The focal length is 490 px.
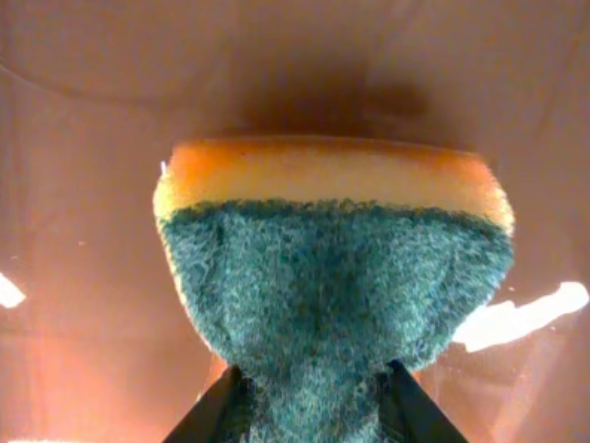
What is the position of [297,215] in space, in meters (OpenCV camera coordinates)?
(0.000, -0.001, 0.069)

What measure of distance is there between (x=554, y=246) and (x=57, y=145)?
106 mm

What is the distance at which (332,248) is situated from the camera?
7.1 centimetres

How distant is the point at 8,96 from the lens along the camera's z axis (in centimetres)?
9.2

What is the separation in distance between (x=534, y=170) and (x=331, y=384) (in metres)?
0.06

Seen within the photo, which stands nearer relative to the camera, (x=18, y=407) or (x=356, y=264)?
(x=356, y=264)

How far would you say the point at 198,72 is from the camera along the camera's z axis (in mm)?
89

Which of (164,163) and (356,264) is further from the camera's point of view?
(164,163)

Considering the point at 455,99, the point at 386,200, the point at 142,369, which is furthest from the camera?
the point at 142,369

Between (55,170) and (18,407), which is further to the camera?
(18,407)

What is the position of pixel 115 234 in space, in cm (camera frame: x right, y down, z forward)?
(-3.8, 0.3, 10.5)

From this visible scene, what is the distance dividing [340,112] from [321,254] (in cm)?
3.3

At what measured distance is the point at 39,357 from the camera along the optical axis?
121 mm

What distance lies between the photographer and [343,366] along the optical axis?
80mm

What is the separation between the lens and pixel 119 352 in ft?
0.39

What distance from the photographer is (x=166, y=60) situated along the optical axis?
88 millimetres

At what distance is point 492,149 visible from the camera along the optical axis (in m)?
0.09

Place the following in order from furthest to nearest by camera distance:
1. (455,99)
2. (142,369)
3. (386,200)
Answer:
1. (142,369)
2. (455,99)
3. (386,200)

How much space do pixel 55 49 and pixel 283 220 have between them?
2.14 inches

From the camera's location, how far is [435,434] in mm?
65

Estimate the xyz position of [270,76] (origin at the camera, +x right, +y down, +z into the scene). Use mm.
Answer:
(-4, -27, 89)

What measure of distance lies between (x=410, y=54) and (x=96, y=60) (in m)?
0.06

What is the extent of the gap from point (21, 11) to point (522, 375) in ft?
0.44
